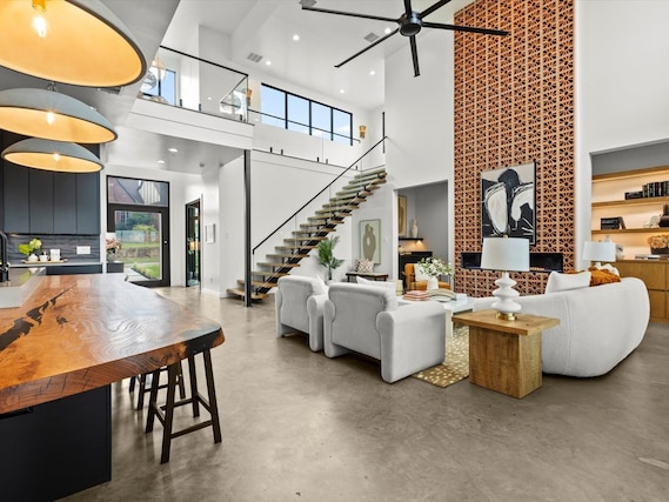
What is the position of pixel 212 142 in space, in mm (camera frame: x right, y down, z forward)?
(-2350, -2075, 6661)

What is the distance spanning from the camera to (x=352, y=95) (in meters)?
11.3

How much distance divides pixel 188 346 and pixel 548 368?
10.9ft

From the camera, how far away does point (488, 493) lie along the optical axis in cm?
170

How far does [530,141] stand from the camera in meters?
6.39

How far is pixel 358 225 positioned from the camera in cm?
988

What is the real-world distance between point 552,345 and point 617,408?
670 mm

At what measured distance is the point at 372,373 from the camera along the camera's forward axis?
10.8 ft

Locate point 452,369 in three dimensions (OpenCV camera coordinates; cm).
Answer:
(111, 113, 334)

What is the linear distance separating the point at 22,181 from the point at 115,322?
5190mm

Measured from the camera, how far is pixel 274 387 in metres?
2.97

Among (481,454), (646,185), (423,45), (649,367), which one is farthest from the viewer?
(423,45)

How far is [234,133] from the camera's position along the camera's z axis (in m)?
6.95

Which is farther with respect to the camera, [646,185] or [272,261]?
[272,261]

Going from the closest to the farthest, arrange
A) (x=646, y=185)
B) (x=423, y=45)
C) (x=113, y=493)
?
(x=113, y=493), (x=646, y=185), (x=423, y=45)

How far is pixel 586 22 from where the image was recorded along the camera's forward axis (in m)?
5.80

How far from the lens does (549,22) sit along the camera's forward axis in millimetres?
6079

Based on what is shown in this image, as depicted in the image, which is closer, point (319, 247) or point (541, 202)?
point (541, 202)

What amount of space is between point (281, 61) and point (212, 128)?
3.84 meters

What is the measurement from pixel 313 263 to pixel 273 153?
3.02 metres

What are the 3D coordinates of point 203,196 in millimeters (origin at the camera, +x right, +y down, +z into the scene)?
(-3466, -1435, 9202)

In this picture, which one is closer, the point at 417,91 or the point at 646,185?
the point at 646,185

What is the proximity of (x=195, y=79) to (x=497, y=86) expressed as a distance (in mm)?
6122
